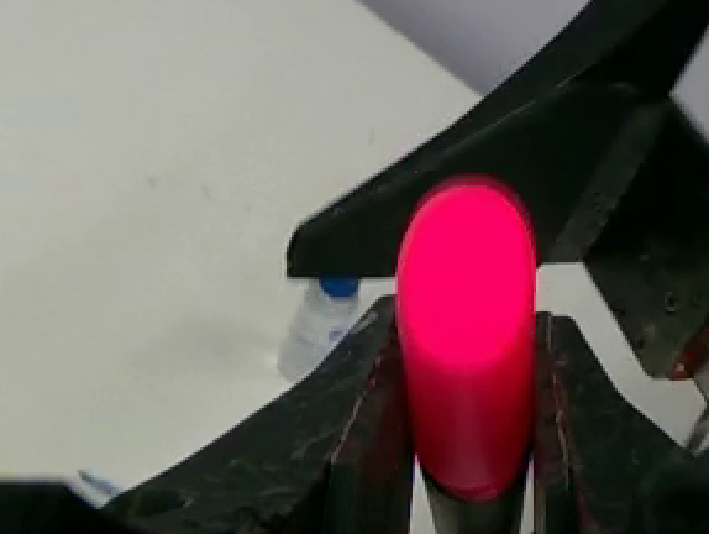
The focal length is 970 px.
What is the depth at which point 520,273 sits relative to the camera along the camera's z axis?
0.382ft

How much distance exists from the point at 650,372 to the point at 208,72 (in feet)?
1.97

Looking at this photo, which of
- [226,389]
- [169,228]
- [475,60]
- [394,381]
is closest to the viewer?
[394,381]

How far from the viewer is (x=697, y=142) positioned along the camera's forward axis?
208 millimetres

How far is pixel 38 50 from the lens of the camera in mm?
732

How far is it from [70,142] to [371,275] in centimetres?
52.1

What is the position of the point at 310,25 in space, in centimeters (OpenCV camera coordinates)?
(-3.7, -20.5, 83.5)

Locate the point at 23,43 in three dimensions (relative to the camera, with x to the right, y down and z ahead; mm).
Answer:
(-233, -160, 730)

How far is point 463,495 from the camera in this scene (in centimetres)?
12.8

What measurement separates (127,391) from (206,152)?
20.1 centimetres

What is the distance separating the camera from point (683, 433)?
2.250ft

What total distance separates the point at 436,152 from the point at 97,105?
1.822 feet

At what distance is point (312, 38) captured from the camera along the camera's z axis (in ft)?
2.71

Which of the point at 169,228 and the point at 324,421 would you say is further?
the point at 169,228

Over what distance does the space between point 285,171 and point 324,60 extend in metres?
0.13

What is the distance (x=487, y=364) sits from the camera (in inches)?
4.46

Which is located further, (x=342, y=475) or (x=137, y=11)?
(x=137, y=11)

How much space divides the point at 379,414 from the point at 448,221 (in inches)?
1.06

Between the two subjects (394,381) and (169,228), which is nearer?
(394,381)

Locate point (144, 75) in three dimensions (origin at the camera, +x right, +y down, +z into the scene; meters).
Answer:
(-0.153, -0.143, 0.747)

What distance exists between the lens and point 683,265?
0.21 meters

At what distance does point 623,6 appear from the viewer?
0.20 metres

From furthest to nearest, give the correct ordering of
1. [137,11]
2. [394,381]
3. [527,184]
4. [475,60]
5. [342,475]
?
[475,60]
[137,11]
[527,184]
[394,381]
[342,475]
